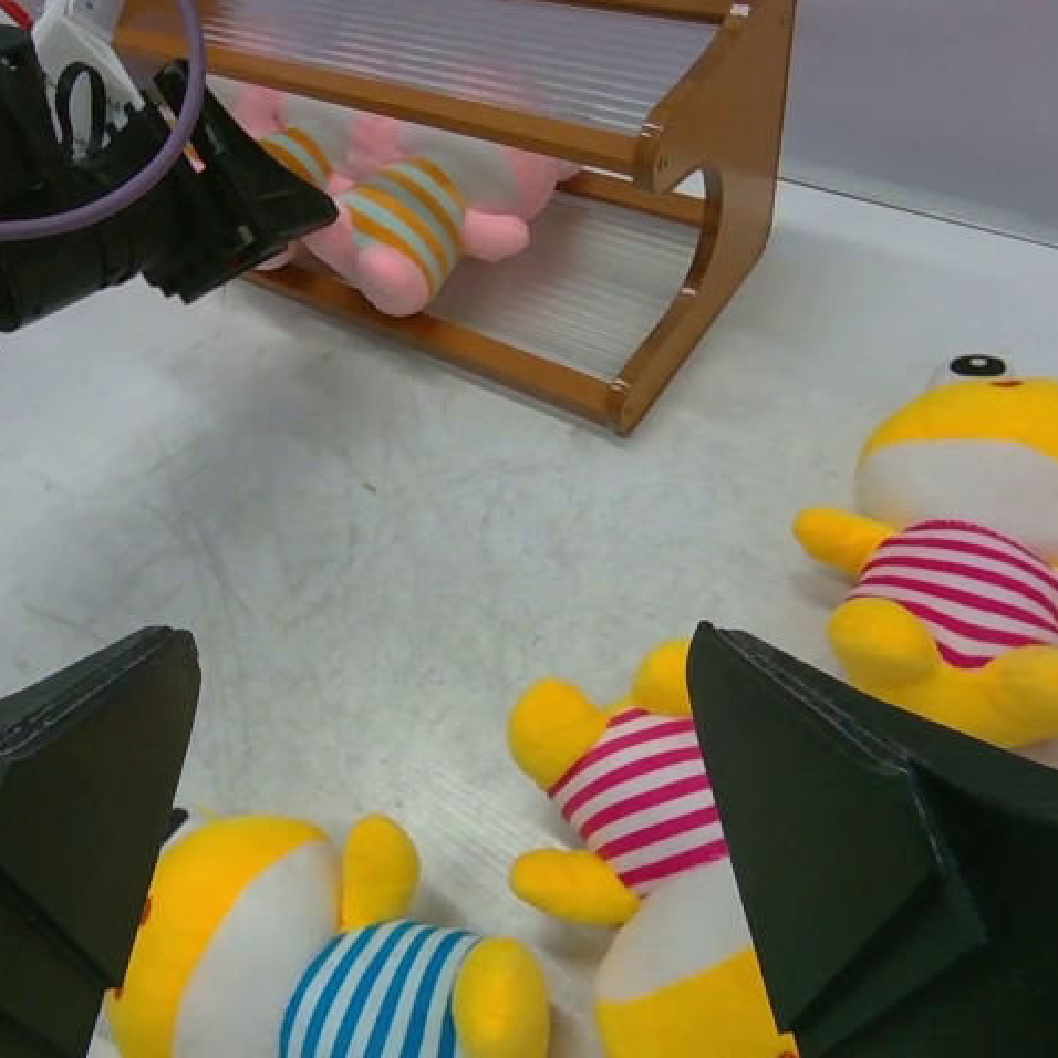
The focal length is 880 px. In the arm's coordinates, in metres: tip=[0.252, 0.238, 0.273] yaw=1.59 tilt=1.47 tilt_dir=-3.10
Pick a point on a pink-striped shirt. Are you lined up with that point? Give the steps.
Pink-striped shirt: pixel (986, 594)
Spot straight below the gripper: (571, 894)
Offset right in the picture ≈ 0.174 m
Offset up in the picture ≈ 0.101 m
Picture right, in the arm's axes = (cos(yaw), sin(yaw)) = (cos(1.59), sin(1.59)) = (-0.019, 1.000)
Picture up, in the arm's axes = (-sin(yaw), cos(yaw)) = (-1.000, -0.019)
Move = offset right * picture right + offset up * picture up = 0.174 * (-0.019, 1.000) + 0.101 * (-1.000, -0.019) = (-0.104, 0.172) m
New position = tip + move = (0.252, 0.238) + (-0.104, 0.172) = (0.148, 0.410) m
Distance to move = sqrt((-0.104)^2 + 0.172^2) = 0.201 m
Lined up (within 0.02 m)? 0.201 >= 0.02, so no
